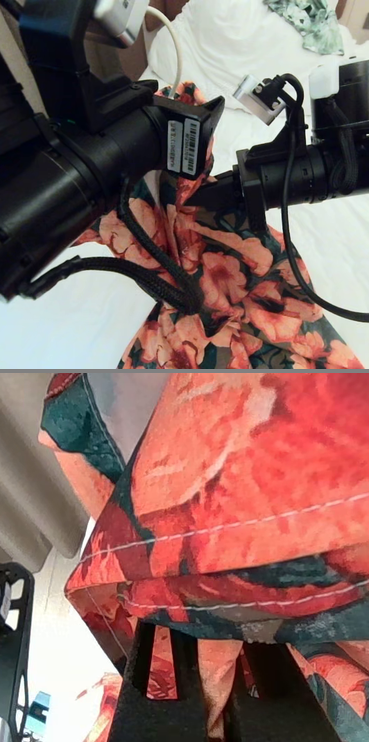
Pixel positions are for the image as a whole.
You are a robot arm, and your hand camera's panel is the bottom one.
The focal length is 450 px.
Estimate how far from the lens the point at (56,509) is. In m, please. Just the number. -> 1.458
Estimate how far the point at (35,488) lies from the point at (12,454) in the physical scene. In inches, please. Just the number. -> 5.5
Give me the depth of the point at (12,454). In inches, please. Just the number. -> 49.8
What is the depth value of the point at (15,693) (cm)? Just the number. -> 48.9
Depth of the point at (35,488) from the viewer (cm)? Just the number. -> 137.3
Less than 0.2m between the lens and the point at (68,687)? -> no
